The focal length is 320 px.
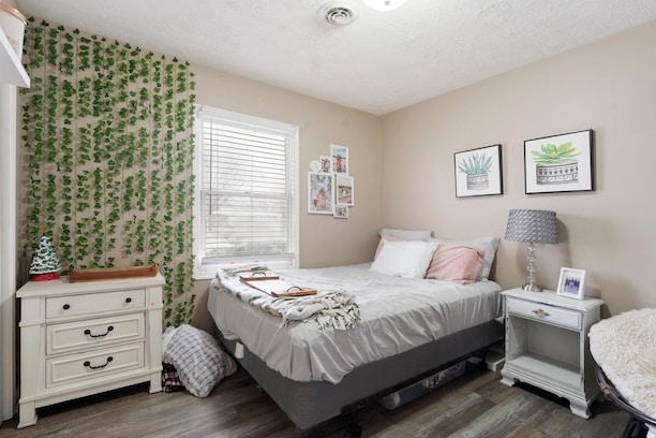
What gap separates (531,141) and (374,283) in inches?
69.4

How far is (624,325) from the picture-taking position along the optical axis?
6.12 feet

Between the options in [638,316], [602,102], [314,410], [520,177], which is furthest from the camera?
[520,177]

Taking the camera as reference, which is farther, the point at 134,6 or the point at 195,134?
the point at 195,134

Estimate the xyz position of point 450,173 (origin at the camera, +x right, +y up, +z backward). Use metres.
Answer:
(1.25, 0.47, -3.31)

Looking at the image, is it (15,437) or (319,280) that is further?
(319,280)

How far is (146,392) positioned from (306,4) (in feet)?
8.97

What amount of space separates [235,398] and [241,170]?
194 centimetres

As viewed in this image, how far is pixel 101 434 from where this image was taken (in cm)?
174

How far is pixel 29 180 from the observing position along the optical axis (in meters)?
2.16

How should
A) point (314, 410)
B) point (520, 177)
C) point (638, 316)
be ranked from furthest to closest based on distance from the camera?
point (520, 177) > point (638, 316) > point (314, 410)

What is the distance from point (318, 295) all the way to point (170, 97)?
2.10m

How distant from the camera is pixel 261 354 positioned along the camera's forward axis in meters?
1.81

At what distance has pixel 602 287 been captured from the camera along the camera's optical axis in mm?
2330

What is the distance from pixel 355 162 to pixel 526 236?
2.05 meters

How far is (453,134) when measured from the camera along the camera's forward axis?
3282 millimetres

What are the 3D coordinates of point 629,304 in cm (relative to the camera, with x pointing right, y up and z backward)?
(206, -58, -220)

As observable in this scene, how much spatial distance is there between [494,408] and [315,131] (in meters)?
2.87

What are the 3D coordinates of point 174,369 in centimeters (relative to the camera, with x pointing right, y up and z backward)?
(-111, -109, -232)

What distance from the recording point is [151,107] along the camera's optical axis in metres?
2.61

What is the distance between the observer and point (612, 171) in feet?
7.53

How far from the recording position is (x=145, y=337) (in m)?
2.14

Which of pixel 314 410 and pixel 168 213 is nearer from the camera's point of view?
pixel 314 410
